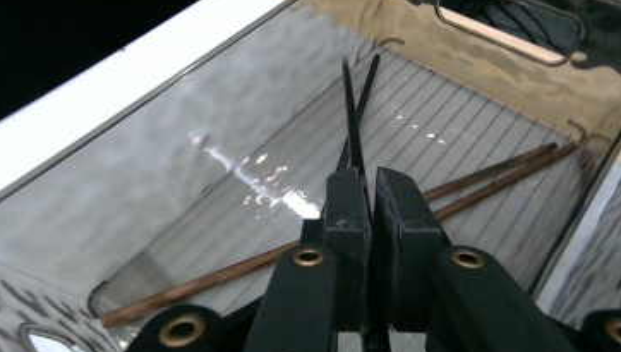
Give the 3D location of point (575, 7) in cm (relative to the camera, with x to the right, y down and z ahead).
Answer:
(13.1, -8.3, 17.5)

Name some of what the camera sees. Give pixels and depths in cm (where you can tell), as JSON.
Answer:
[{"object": "black chopsticks", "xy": [352, 110]}, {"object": "bin", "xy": [223, 76], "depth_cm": 18.3}]

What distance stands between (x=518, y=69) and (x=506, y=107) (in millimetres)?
23

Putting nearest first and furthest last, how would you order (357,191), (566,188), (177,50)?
1. (357,191)
2. (566,188)
3. (177,50)

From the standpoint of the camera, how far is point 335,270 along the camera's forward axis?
0.216 feet

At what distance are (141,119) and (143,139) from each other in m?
0.01

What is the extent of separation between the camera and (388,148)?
219 mm

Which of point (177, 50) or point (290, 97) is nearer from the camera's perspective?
point (290, 97)

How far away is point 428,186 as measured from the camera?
0.20 meters

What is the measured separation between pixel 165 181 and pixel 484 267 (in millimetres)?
163

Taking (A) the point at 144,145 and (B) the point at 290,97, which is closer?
(A) the point at 144,145

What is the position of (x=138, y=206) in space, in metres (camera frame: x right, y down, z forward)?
(-0.084, 0.015, 0.186)

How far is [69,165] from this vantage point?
0.15 meters

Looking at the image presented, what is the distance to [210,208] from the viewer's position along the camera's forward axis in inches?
8.30

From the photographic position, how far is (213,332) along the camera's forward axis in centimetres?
5.7

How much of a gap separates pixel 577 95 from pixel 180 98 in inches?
8.33

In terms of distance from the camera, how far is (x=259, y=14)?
1.010ft

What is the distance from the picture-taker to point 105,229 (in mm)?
178
